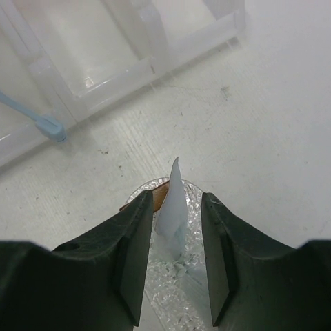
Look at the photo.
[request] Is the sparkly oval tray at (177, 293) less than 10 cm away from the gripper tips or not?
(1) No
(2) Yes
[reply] (1)
